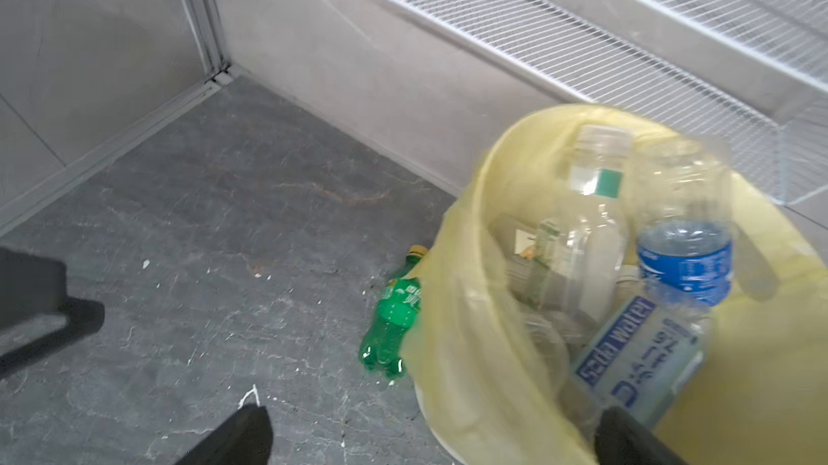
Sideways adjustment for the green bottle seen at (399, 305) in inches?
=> 1.5 inches to the left
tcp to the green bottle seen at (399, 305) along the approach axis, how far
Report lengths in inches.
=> 10.2 inches
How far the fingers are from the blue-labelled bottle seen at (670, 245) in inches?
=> 10.9 inches
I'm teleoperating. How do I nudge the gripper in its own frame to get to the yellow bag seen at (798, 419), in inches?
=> 9.3 inches to the right, 4.5 inches down and 3.1 inches forward
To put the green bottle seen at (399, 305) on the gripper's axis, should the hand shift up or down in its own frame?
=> down
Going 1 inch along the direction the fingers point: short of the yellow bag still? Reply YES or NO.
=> YES
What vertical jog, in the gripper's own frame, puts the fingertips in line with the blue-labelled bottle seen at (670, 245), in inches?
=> 2.2 inches down
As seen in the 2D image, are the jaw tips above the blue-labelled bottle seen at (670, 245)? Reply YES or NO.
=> NO
